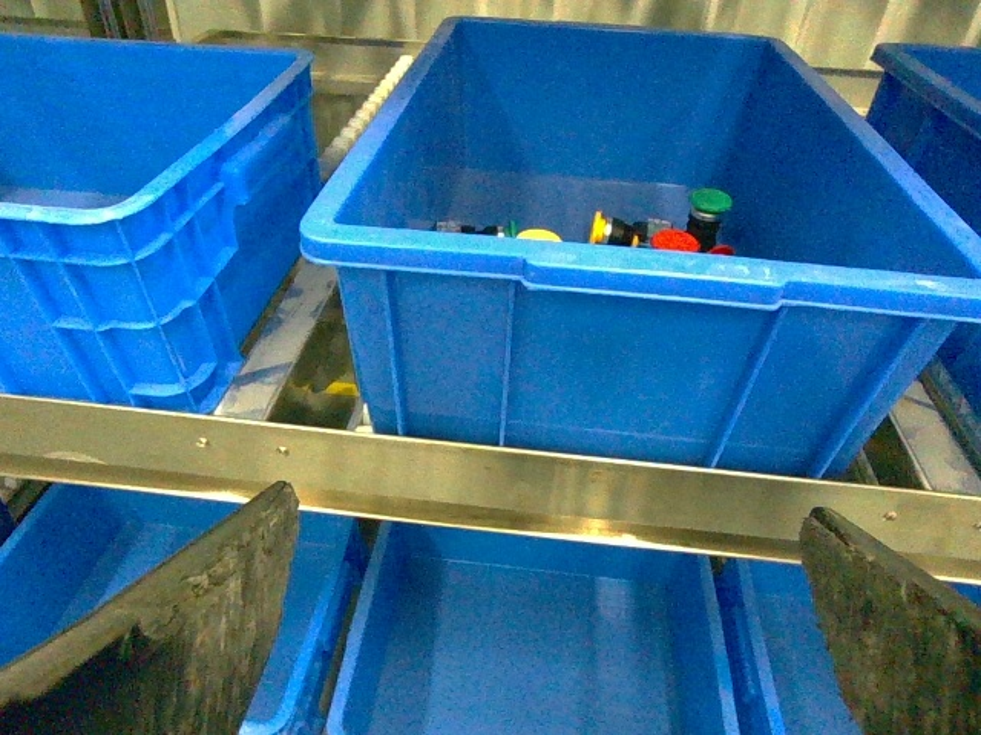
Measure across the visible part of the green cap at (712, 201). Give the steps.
Physical span ~ 4.2 cm
Endpoints: (690, 201), (731, 201)
Apparent span = 731 - 690 = 41 px
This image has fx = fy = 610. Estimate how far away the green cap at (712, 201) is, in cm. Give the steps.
Depth = focal length * physical span / apparent span = 610 * 4.2 / 41 = 62.5 cm
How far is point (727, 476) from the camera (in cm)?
33.7
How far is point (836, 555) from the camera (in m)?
0.092
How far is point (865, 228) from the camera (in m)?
0.414
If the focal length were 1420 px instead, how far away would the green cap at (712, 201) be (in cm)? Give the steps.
Depth = focal length * physical span / apparent span = 1420 * 4.2 / 41 = 145.5 cm
